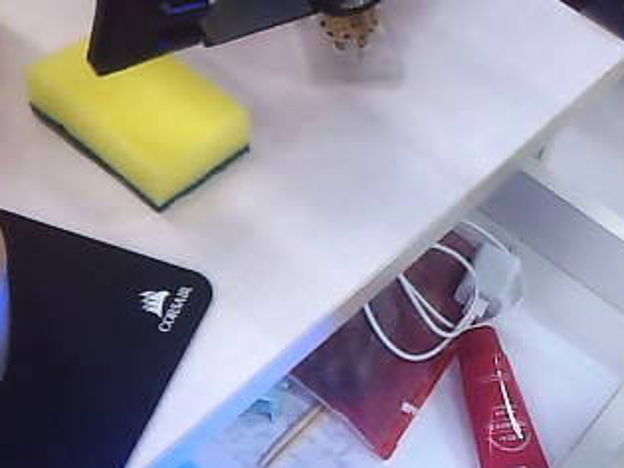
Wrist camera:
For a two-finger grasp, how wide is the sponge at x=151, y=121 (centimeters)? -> About 7.2 centimeters
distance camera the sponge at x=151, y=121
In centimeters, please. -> About 47.1 centimeters
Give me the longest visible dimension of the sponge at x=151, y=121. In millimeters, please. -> About 105 millimeters
